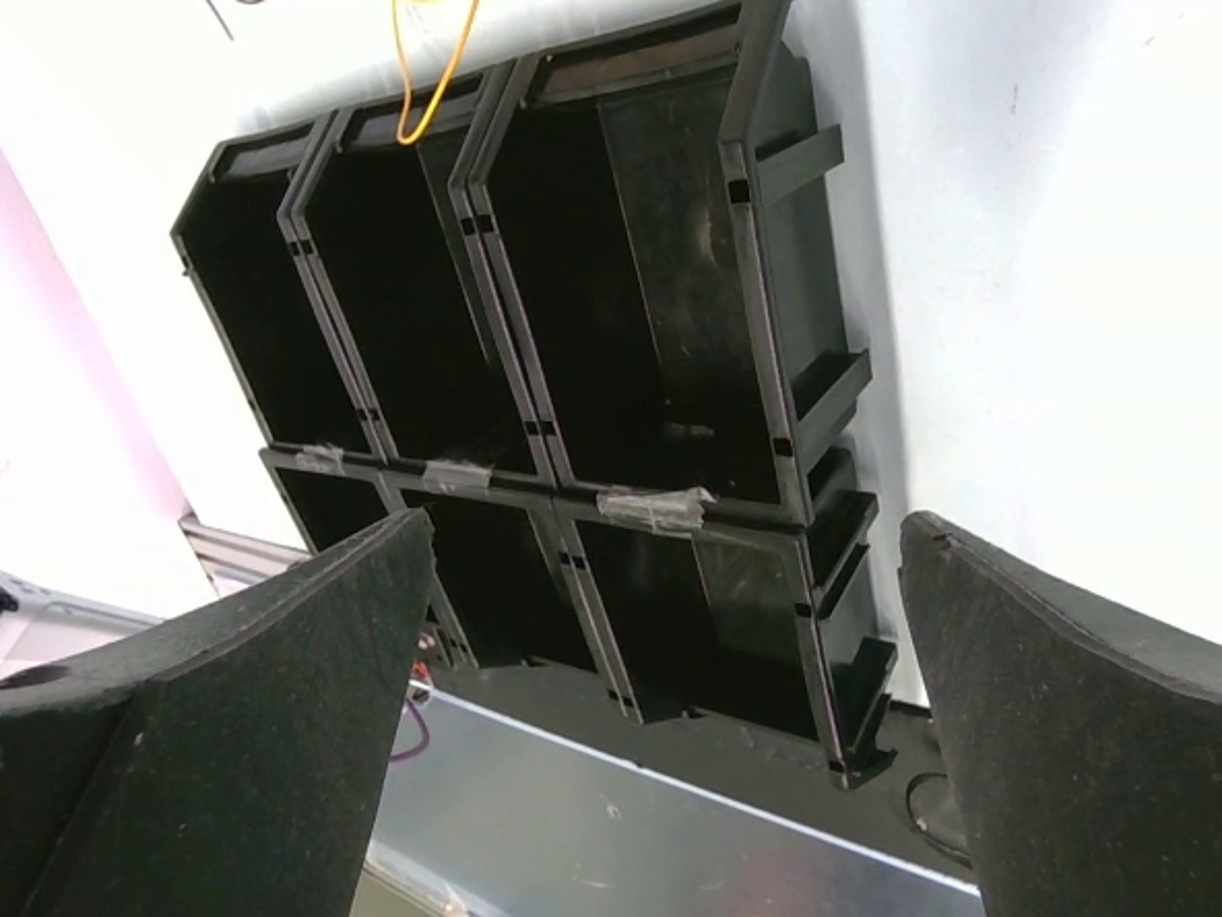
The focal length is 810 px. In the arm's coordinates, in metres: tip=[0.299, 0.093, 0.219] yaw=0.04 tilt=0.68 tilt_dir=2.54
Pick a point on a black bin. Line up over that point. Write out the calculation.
Black bin: at (640, 184)
Spot straight below the gripper: (964, 248)
Offset right in the picture ≈ -0.140 m
Offset up in the picture ≈ 0.010 m
Picture right, in the arm's axes = (cos(yaw), sin(yaw)) = (cos(0.04), sin(0.04)) = (0.999, 0.040)
Picture up, in the arm's axes = (-sin(yaw), cos(yaw)) = (-0.040, 0.999)
Move = offset right × picture right + offset up × picture up = -0.140 × (0.999, 0.040) + 0.010 × (-0.040, 0.999) = (-0.140, 0.004) m
Goal = tip + move = (0.299, 0.093) + (-0.140, 0.004) = (0.159, 0.097) m
Length of the move = √((-0.140)² + 0.004²) = 0.140 m
Lined up to begin with (within 0.02 m)? 0.140 ≥ 0.02, so no
